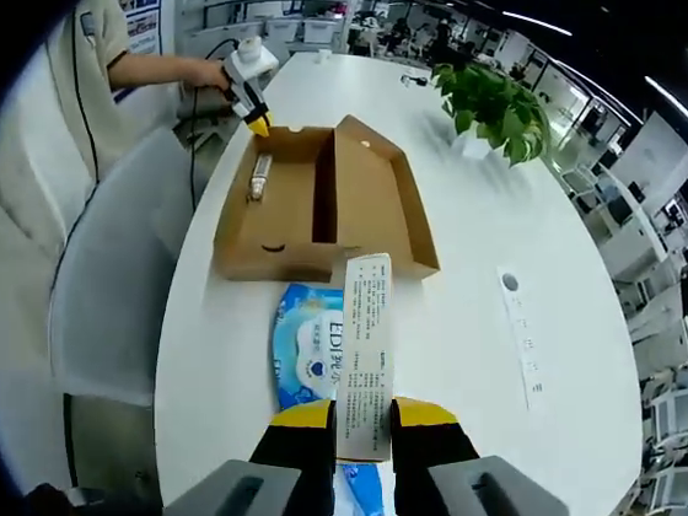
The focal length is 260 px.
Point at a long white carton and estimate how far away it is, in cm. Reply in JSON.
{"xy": [366, 354], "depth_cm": 12.5}
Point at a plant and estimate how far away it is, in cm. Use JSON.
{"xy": [492, 100], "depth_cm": 45.4}
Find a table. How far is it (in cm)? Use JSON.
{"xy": [509, 366], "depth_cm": 36.6}
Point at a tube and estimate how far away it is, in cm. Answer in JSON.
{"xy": [261, 178], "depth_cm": 40.9}
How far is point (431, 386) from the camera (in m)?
0.330
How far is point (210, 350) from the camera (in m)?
0.292
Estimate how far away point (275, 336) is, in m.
0.284
